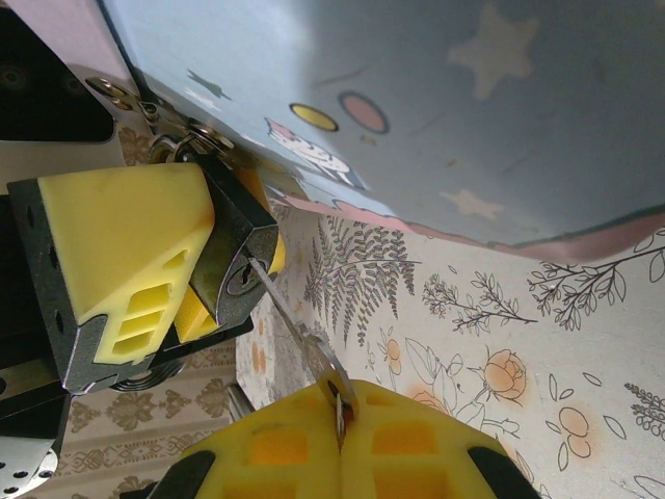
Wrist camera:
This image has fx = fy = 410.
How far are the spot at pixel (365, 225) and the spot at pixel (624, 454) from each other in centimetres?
approximately 15.5 centimetres

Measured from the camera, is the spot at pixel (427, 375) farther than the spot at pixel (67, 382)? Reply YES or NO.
YES

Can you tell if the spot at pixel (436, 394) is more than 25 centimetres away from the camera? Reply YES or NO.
NO

